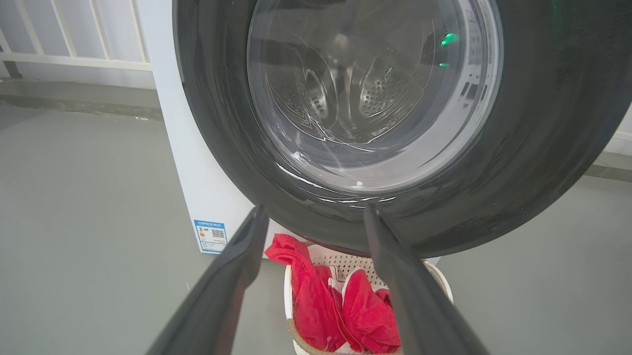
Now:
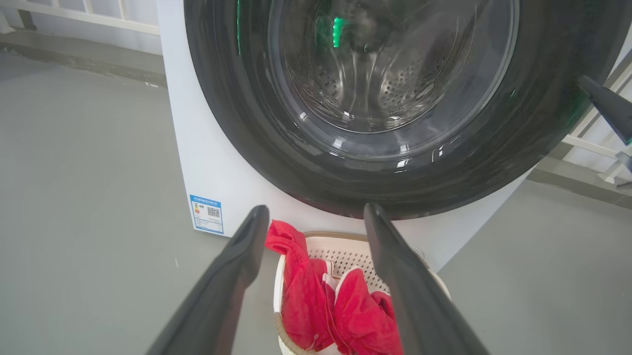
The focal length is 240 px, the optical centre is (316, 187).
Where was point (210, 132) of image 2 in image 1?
[208, 160]
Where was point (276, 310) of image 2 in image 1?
[289, 317]
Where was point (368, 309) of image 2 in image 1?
[373, 305]
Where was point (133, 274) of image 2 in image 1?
[147, 302]
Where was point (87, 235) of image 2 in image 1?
[98, 271]
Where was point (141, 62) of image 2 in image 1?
[129, 98]
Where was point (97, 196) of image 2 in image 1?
[103, 232]
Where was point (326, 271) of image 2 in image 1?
[330, 276]
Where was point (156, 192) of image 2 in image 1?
[159, 221]
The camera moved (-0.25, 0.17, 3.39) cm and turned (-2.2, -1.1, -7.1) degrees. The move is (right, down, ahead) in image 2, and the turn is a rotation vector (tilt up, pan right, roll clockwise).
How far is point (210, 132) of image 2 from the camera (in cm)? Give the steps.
Same point in image 1: (208, 160)
Lens distortion: small
Without the rotation = (208, 160) rotated by (2.2, 1.1, 7.1) degrees = (218, 138)
Parallax in x = 218 - 210 = 8 px, too small to triangulate
Depth by eye ≈ 40.2 cm
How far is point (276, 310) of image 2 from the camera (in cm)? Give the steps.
Same point in image 1: (289, 317)
Lens distortion: small
Without the rotation = (289, 317) rotated by (2.2, 1.1, 7.1) degrees = (279, 301)
Parallax in y = 301 - 310 = -9 px, too small to triangulate
Depth by eye ≈ 44.5 cm
